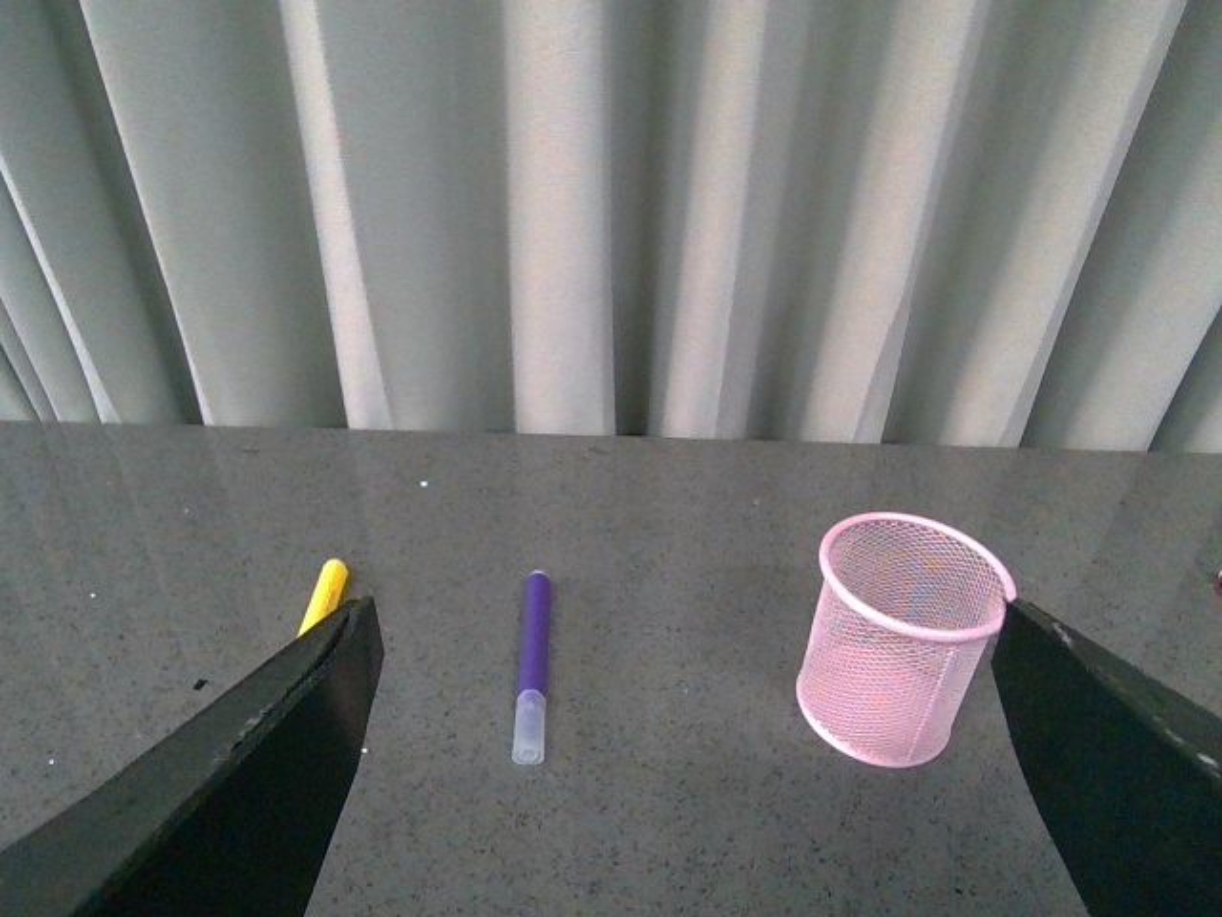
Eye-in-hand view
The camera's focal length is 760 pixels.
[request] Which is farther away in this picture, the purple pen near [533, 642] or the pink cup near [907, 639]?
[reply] purple pen
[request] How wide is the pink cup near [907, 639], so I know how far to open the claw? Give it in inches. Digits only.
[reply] 2.9
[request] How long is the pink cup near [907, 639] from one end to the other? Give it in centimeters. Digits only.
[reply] 12.3
